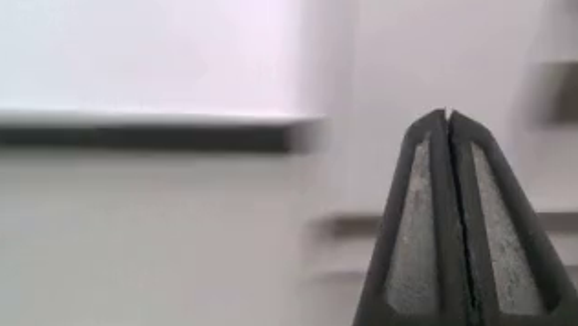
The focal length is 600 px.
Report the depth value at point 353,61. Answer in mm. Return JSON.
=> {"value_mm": 503}
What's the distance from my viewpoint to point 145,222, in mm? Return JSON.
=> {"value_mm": 783}
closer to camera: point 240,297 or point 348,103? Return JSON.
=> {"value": "point 348,103"}
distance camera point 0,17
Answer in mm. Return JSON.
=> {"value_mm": 706}
